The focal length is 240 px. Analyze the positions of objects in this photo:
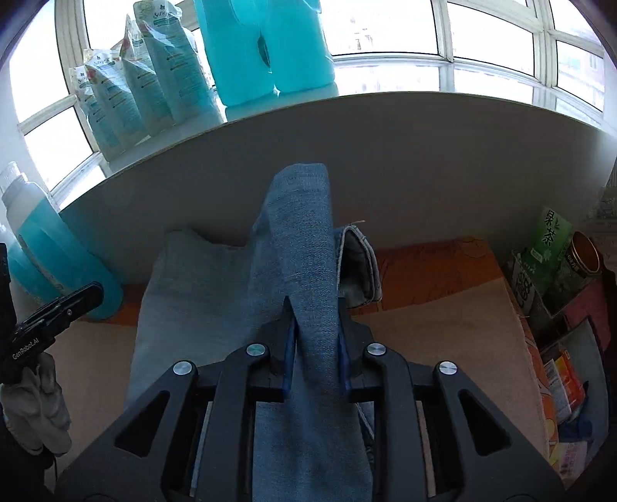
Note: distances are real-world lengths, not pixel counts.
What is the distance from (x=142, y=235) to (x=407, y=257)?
0.324 meters

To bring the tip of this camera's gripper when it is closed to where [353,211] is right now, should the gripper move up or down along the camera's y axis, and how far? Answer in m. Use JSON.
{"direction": "up", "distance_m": 0.072}

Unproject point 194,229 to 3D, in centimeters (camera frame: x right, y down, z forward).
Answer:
(-12.7, -1.9, 24.1)

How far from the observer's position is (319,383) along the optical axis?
87 mm

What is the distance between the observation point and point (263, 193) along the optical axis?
0.216 m

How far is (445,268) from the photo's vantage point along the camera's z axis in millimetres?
244

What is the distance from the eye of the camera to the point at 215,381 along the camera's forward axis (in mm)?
67

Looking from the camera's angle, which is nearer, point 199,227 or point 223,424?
point 223,424

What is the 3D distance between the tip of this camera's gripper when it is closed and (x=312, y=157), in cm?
12.9

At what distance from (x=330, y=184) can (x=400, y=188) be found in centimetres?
6.9

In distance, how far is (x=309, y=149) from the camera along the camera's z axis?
7.35 inches

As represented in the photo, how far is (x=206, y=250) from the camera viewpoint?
0.804ft

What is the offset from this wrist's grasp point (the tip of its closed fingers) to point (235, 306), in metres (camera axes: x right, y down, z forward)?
(-0.070, 0.018, 0.078)

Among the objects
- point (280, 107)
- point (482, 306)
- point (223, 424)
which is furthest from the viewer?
point (482, 306)

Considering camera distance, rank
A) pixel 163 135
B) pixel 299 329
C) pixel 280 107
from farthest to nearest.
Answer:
1. pixel 163 135
2. pixel 280 107
3. pixel 299 329

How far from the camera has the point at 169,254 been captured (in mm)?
239

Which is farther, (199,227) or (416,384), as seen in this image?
(199,227)

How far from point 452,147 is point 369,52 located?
81.3 centimetres

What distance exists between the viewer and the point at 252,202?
22.1 cm

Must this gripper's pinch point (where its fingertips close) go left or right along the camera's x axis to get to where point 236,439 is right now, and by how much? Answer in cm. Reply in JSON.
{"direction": "left", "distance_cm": 1.9}

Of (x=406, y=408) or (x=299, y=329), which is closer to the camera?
(x=406, y=408)

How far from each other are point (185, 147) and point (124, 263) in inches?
8.80

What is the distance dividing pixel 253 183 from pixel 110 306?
0.312 metres

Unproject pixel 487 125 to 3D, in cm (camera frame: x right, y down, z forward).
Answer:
(17.0, -11.7, 16.0)

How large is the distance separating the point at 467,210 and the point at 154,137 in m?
0.414

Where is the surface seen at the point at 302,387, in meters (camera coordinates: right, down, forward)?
(-0.003, 0.060, 0.090)

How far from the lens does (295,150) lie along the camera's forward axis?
0.187m
